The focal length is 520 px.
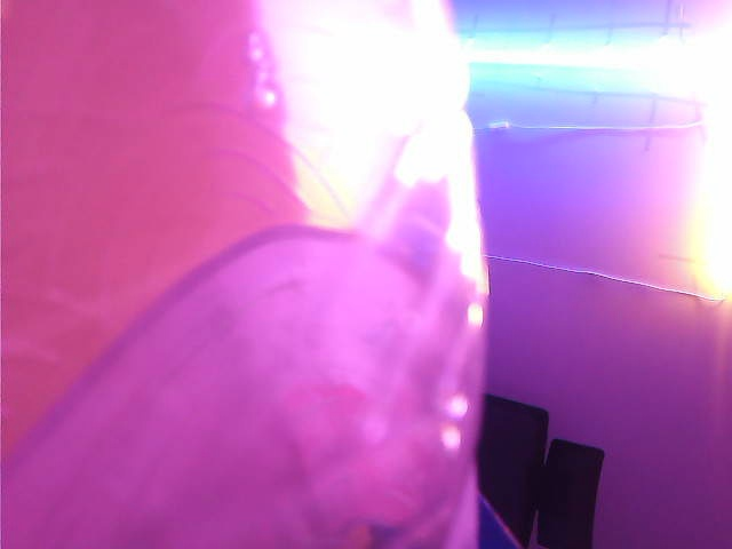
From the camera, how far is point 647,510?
1.616 m

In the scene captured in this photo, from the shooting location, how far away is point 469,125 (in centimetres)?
167.6

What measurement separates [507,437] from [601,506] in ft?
1.487

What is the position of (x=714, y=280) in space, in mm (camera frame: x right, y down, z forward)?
(977, 23, 1494)

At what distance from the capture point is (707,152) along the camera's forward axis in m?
1.457

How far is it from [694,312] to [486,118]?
847mm

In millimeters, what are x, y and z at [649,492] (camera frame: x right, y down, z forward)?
(853, 678, 1612)

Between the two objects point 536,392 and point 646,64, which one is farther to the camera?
point 536,392

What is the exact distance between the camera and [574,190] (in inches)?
62.81

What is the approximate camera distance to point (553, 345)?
1.683m

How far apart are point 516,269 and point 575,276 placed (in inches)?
7.09

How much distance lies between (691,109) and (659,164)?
164 mm

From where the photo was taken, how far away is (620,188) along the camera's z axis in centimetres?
155.1

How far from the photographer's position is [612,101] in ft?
4.990

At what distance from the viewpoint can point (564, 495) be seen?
1.480 meters
